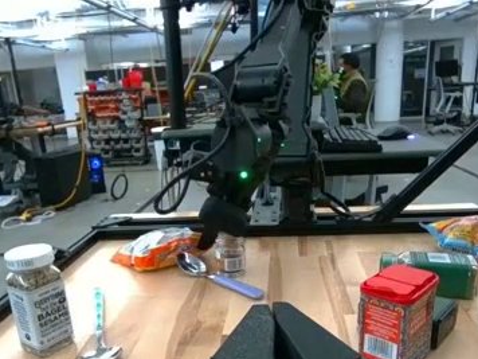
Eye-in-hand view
For the small spice jar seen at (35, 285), the stationary target, which direction must the light-blue handle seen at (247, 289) be moved horizontally in the image?
left
Camera directions only: what left/right, up/down and forward/back move takes the small spice jar seen at (35, 285) to the lid seen at (30, 256)? Report lengths in centimetres.
left 0.3 cm, then up 2.9 cm, then back 0.5 cm
At a 10 cm opening, is the small spice jar narrow enough for the gripper fingers?
yes
